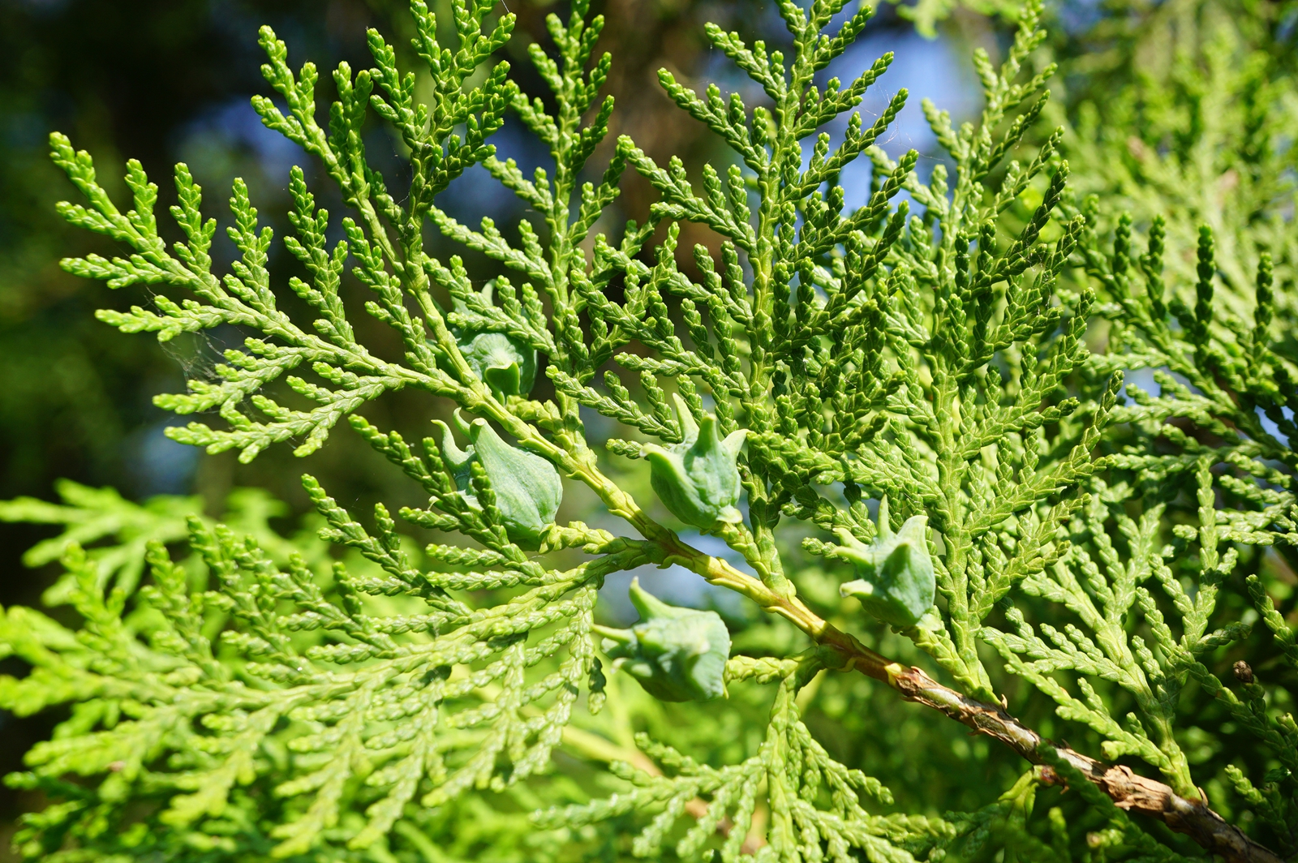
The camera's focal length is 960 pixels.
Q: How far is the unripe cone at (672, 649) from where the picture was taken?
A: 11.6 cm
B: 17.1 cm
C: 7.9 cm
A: A: 11.6 cm
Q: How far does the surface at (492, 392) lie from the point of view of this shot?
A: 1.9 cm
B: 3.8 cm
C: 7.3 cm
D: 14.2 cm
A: D: 14.2 cm
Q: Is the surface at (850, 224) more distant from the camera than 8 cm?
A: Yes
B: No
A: A: Yes
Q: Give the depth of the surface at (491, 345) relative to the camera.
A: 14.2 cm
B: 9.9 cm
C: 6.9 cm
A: A: 14.2 cm
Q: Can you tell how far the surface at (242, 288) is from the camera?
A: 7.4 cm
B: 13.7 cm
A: B: 13.7 cm
